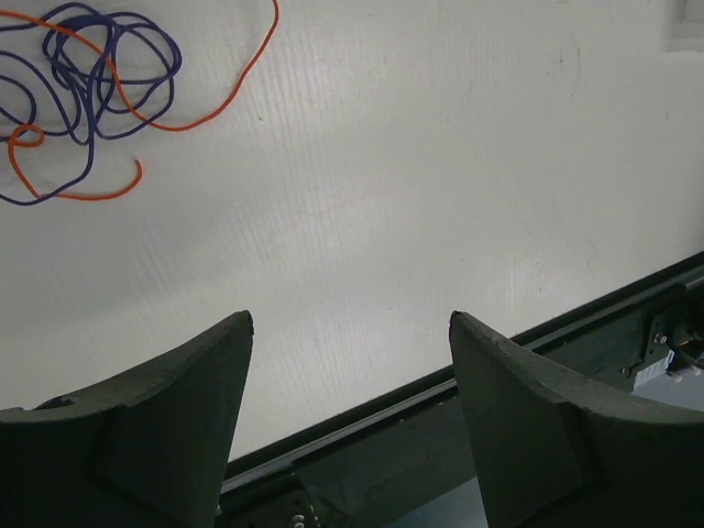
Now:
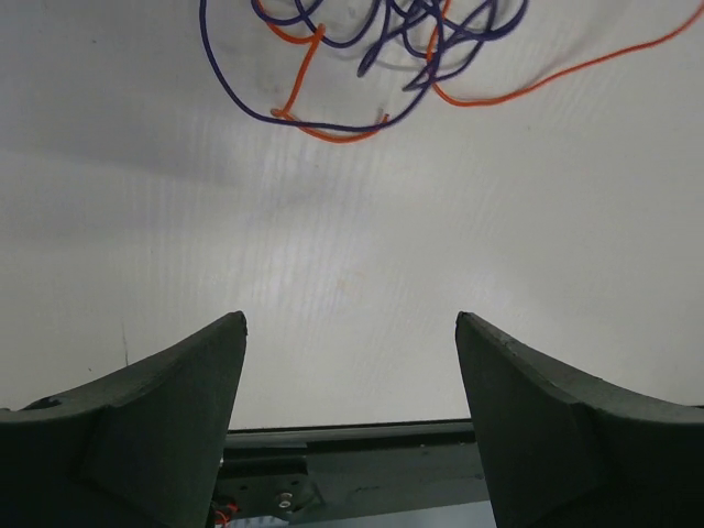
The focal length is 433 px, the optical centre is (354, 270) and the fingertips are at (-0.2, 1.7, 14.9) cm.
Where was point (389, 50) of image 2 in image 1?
[104, 119]
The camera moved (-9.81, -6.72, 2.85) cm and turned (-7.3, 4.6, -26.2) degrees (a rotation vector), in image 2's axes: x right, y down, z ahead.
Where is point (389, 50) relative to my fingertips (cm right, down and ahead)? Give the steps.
Same point in image 1: (104, 119)
Lens distortion: small
With the camera's turn undone = (104, 119) rotated by (7.3, -4.6, 26.2) degrees = (155, -71)
Shift in x = 155 − 389 = -234 px
Pixels from centre = 155 − 354 = -199 px
Depth = (focal length × move right − pixels from centre × move ahead) ÷ shift = (433 × (-9.81) − (-199) × 2.85) ÷ (-234) = (-4247.73 − (-567.15)) ÷ (-234) = -3680.58 ÷ (-234) = 15.7 cm
Right of the camera = (x − centre x) × depth ÷ focal length = (389 − 354) × 15.7 ÷ 433 = 1.3 cm
Down from the camera = (y − centre y) × depth ÷ focal length = (50 − 270) × 15.7 ÷ 433 = -8.0 cm
Offset = (right, down, depth) − fingertips = (1.3, -8.0, 15.7) − (-0.2, 1.7, 14.9) = (1.5, -9.7, 0.8) cm
Would the fingertips close on that exact spot? no
